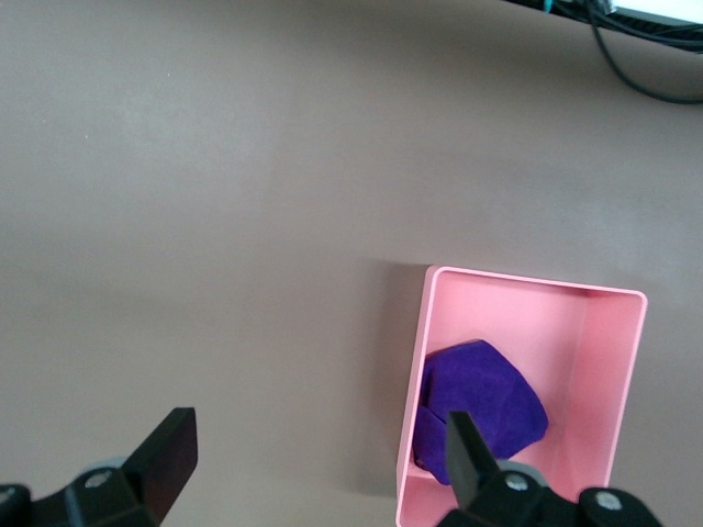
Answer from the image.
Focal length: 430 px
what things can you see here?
pink tray, purple cloth, black gripper fingers, dark cables
If I'm looking through this camera, how far away is the cloth located at x=483, y=401? Roughly is fine.
around 0.55 m
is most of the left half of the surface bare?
yes, most of the left half is bare.
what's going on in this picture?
a purple cloth sits in a pink tray on a plain grey surface, with black gripper fingers at the bottom and some dark cables in the top right corner.
